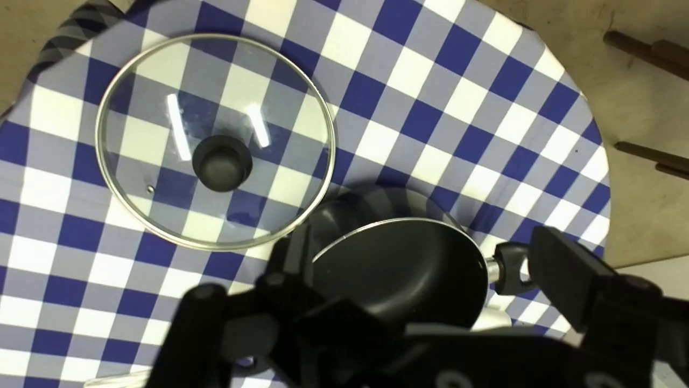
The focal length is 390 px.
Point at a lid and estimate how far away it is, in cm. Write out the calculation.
Pixel: (216, 132)
Edge pixels: (96, 141), (334, 141)
Size in the image = 334 - 96 = 238 px
Physical size ≈ 24.6 cm
Distance from the camera = focal length × physical size / size in the image = 390 × 24.6 / 238 = 40.3 cm
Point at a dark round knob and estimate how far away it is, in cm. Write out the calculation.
Pixel: (221, 159)
Edge pixels: (201, 182), (241, 142)
Size in the image = √((241 - 201)² + (182 - 142)²) = 57 px
Physical size ≈ 5.8 cm
Distance from the camera = focal length × physical size / size in the image = 390 × 5.8 / 57 = 39.7 cm
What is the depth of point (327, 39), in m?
0.403
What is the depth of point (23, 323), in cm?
48.1
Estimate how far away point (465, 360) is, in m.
0.086
